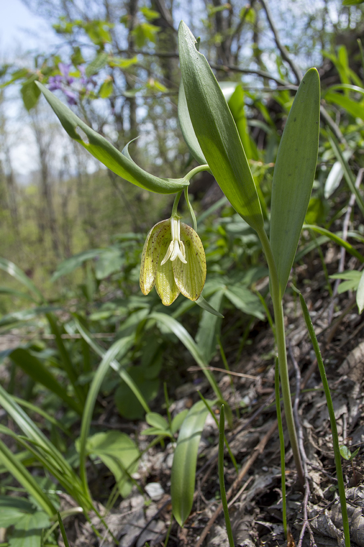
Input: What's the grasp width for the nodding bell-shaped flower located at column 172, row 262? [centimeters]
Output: 2.8 centimeters
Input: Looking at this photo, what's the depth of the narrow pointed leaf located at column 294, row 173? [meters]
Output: 0.167 meters
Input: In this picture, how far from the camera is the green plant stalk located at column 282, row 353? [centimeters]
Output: 17.9 centimeters
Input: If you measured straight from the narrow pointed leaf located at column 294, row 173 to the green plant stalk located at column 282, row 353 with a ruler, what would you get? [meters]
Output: 0.080 meters
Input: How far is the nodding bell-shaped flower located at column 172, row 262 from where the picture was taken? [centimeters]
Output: 17.5 centimeters
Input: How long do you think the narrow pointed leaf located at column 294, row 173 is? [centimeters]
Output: 9.7 centimeters
